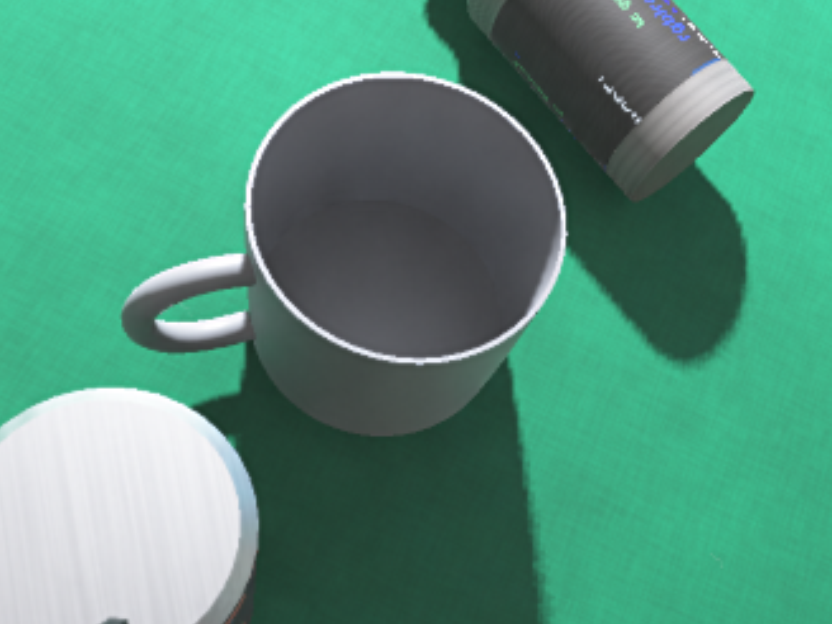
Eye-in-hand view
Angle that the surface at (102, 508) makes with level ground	0 degrees
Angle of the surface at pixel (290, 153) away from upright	0 degrees
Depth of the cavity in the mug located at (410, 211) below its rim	7.8 centimeters
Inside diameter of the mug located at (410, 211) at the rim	9.2 centimeters
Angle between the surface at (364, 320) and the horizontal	0 degrees
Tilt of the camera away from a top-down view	24 degrees
